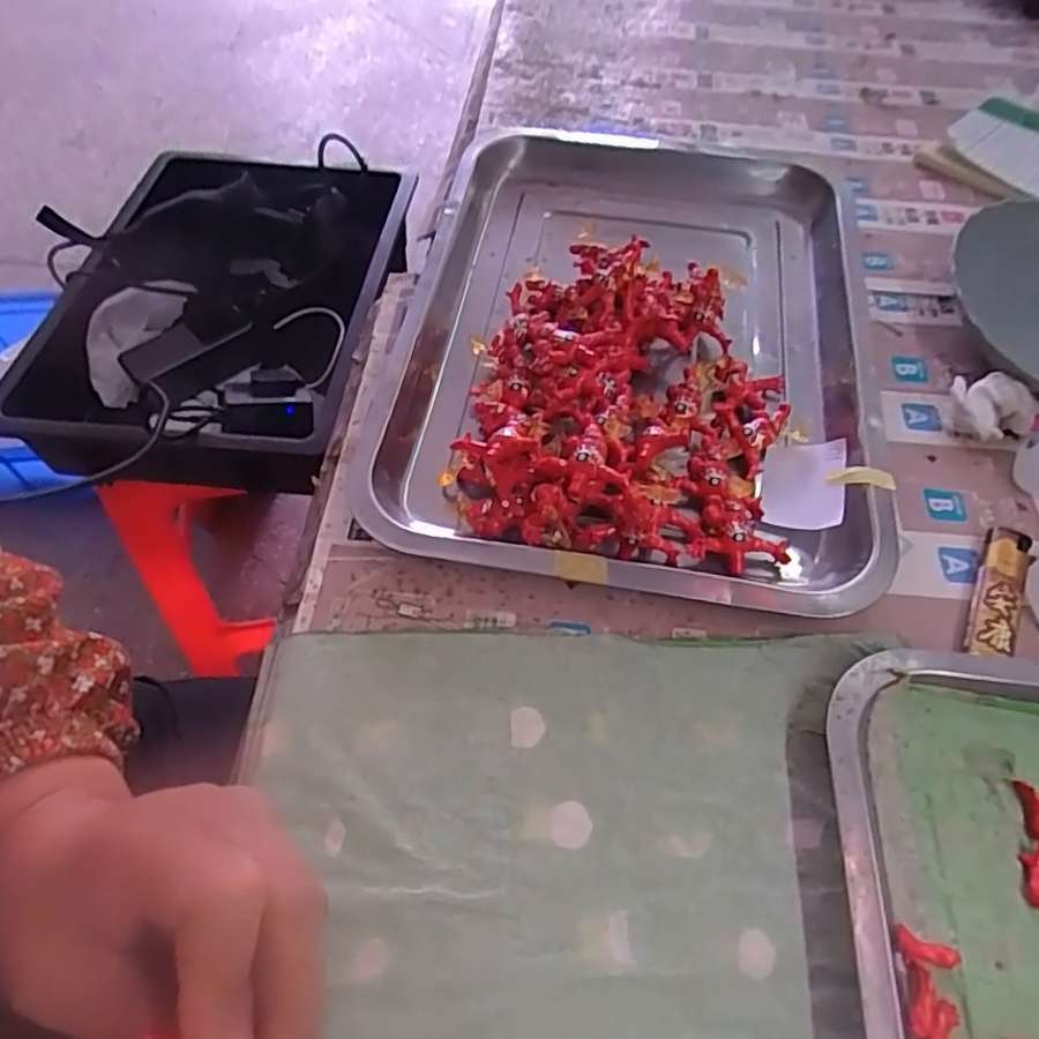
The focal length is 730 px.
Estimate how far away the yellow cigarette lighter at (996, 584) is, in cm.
34.1
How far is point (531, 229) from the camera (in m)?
0.404
